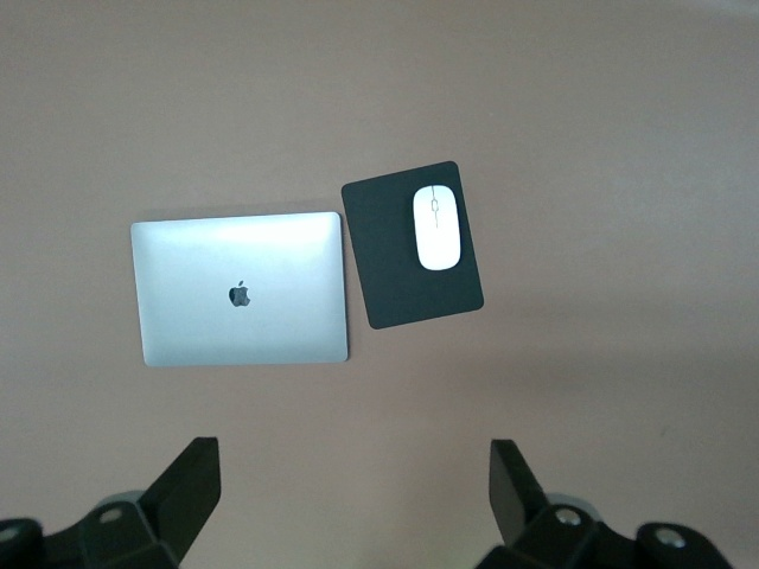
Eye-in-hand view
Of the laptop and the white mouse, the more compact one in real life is the white mouse.
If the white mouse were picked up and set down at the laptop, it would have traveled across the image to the left.
